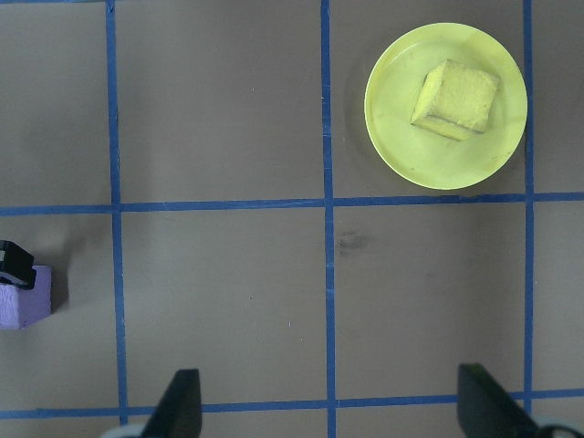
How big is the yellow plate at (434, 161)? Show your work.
Real size ≈ 18.4 cm
Edge pixels: (429, 24), (461, 186)
Size in pixels = √((461 − 429)² + (186 − 24)²) = 165 px
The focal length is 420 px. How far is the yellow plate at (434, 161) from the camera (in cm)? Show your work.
Depth = focal length × real size / size in pixels = 420 × 18.4 / 165 = 46.8 cm
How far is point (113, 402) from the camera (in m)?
0.492
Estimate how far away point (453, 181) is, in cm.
47.9
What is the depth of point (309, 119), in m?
0.482
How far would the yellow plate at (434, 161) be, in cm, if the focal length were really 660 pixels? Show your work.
Depth = focal length × real size / size in pixels = 660 × 18.4 / 165 = 73.6 cm
